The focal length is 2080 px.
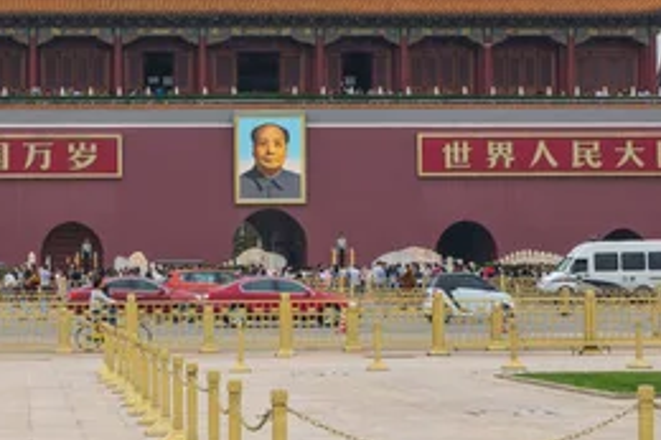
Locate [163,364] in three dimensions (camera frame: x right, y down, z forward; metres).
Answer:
(-1.50, 1.31, 18.68)

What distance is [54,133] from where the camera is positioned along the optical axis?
5132 centimetres

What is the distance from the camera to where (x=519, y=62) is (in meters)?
55.9

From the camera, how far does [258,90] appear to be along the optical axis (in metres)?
56.4

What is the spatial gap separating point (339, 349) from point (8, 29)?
23.3 m

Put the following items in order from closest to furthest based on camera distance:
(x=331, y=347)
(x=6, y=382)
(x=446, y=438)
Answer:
(x=446, y=438) → (x=6, y=382) → (x=331, y=347)

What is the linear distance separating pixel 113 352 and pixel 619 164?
1112 inches

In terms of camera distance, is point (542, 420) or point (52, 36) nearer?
point (542, 420)

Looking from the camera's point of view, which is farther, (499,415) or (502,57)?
(502,57)

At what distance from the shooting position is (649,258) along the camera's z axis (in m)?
46.8

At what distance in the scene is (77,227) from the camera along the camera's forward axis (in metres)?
52.2

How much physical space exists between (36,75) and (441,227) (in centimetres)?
1116

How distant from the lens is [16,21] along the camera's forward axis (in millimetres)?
53041

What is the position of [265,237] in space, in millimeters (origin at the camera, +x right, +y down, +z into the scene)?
(-1790, 491, 57317)

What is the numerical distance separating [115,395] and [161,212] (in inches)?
1114

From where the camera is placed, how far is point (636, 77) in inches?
2204

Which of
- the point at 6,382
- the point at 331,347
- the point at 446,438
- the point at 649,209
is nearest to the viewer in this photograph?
the point at 446,438

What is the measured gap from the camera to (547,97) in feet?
174

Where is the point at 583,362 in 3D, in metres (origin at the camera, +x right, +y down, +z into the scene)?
(3.59, 2.02, 29.81)

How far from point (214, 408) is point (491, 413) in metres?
6.59

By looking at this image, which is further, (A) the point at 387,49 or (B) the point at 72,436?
(A) the point at 387,49

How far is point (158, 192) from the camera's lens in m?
51.6

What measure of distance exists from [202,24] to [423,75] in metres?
6.21
